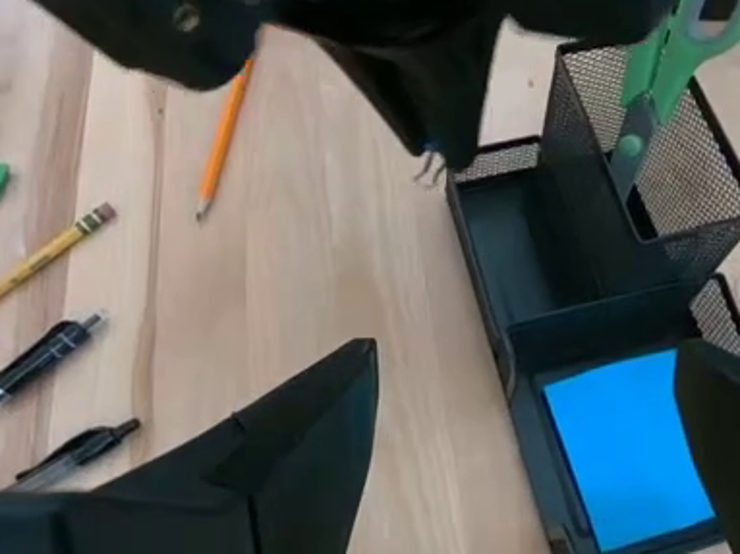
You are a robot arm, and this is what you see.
What distance is the orange pencil at (227, 124) from the robot's fingertips? I need it in cm.

about 31.3 cm

Does the end effector need a leftward or rightward shift to align with the yellow pencil at (89, 222)?

left

Fingertips to the green-handled scissors: how far? I need it in cm.

about 19.7 cm

Along the approach direction, how far is the yellow pencil at (89, 222) past the fingertips? I need it in cm.

about 22.6 cm

